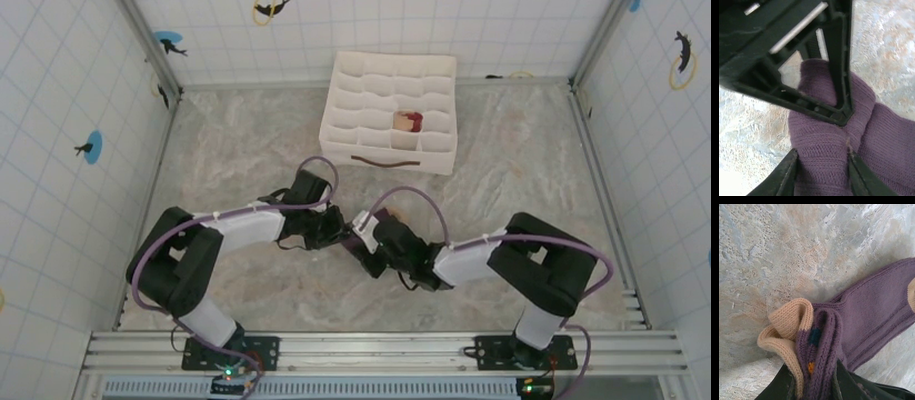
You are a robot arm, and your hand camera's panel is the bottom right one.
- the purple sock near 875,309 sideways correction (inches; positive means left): -2.1
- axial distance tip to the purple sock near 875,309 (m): 0.047
